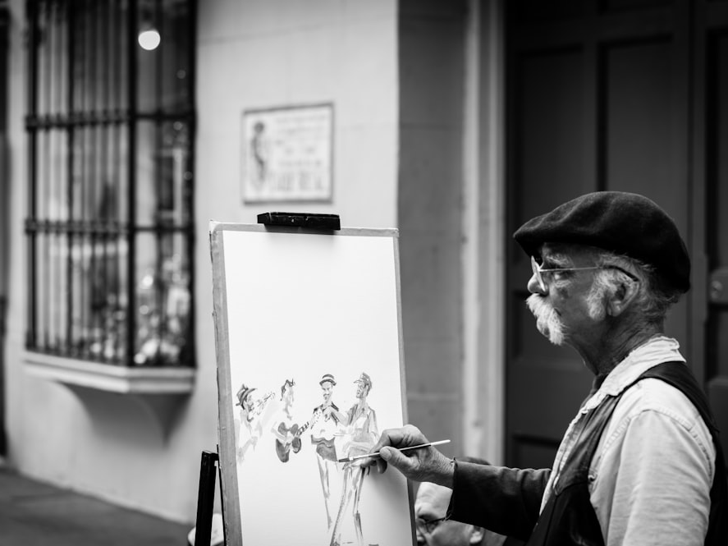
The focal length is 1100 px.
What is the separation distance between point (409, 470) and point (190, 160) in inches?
146

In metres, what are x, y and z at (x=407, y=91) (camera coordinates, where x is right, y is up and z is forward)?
(0.20, 0.83, 5.03)

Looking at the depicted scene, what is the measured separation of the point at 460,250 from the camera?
5167 millimetres

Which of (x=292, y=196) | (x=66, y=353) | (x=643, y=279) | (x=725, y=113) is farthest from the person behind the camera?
(x=66, y=353)

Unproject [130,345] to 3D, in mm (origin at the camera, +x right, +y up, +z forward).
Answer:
(-1258, -388, 5945)

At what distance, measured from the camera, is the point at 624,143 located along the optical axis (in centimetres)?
474

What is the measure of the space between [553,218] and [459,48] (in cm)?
296

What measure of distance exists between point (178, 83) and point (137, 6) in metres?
0.47

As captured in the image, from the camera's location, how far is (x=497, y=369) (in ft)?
16.9

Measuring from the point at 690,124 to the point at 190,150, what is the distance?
2765mm

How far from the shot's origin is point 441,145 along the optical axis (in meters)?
5.10

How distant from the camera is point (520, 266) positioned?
5.06 meters

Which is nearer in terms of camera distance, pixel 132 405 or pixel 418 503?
pixel 418 503

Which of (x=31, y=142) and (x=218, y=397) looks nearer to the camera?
(x=218, y=397)

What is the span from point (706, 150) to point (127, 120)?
3.11 metres

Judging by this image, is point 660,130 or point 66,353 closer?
point 660,130

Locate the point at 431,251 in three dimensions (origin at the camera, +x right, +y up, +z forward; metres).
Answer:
(0.31, 0.10, 5.08)

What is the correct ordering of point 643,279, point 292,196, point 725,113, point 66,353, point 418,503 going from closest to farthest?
1. point 643,279
2. point 418,503
3. point 725,113
4. point 292,196
5. point 66,353

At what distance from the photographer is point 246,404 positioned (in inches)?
101

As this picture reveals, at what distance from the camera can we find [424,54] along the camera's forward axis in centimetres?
507

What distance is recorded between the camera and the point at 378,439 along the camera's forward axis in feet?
8.93

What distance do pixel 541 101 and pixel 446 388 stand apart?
1.39 m

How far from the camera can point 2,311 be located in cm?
752
